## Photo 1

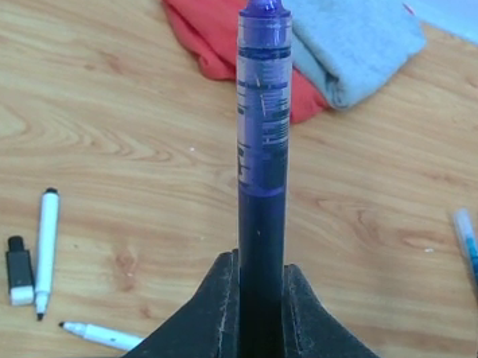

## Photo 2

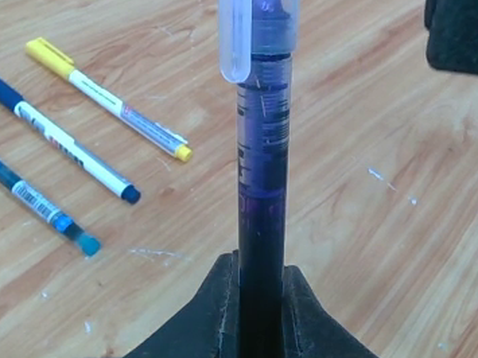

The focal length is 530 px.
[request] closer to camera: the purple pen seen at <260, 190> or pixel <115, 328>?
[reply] It's the purple pen seen at <260, 190>.
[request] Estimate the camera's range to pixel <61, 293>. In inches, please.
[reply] 11.0 in or so.
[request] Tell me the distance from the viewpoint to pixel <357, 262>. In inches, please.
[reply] About 12.6 in from the camera.
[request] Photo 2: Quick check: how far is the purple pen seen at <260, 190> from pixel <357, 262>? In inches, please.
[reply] 9.3 in or so.
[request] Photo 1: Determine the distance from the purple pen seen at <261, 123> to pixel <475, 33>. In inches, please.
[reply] They're about 28.8 in apart.
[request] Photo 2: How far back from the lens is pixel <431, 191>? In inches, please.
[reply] Somewhere near 14.3 in.
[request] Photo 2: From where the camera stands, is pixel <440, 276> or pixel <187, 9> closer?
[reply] The nearer one is pixel <440, 276>.
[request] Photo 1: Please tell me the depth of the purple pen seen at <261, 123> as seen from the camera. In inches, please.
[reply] That's 3.7 in.
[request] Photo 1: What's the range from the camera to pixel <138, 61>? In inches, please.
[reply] Looks like 17.5 in.
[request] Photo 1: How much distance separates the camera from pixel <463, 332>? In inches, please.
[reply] Looks like 16.2 in.
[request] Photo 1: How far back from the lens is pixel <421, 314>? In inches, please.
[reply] Approximately 16.0 in.
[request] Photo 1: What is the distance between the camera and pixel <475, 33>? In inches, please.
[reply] It's 28.4 in away.
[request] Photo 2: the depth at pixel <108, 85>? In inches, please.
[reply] About 14.7 in from the camera.
